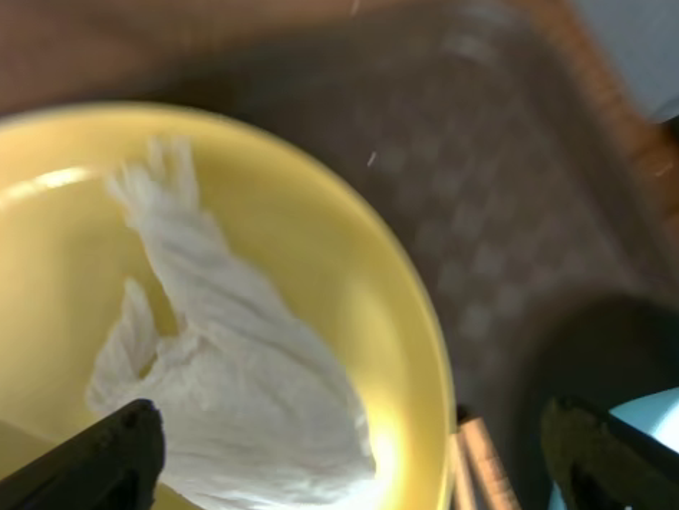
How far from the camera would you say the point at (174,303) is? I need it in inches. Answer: 5.8 inches
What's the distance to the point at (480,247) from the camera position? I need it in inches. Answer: 7.2 inches
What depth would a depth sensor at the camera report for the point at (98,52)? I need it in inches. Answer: 6.7 inches
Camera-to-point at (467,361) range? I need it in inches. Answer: 6.7 inches
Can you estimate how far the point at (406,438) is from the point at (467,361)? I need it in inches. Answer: 1.6 inches
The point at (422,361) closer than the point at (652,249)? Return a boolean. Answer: True
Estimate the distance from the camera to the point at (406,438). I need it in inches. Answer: 5.8 inches
